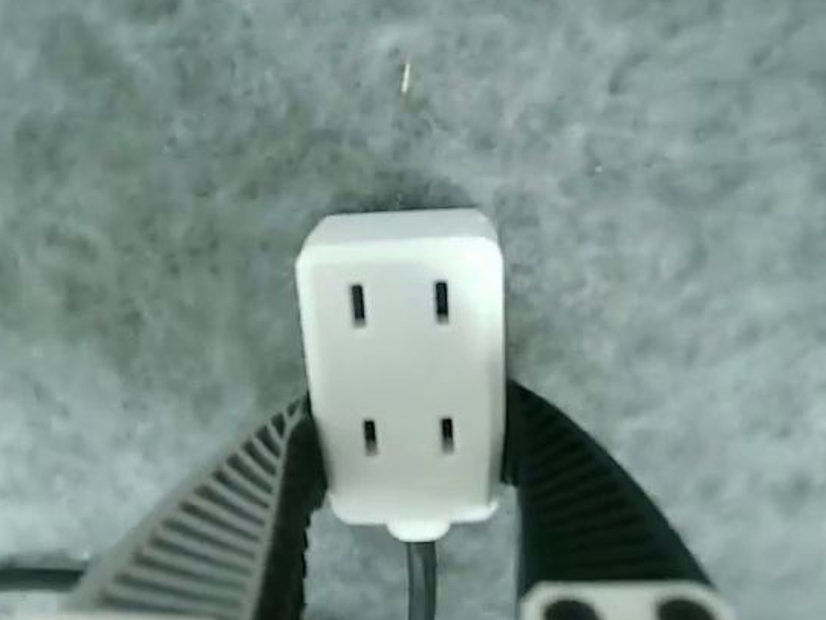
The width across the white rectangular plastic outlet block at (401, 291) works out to 3.1 centimetres.
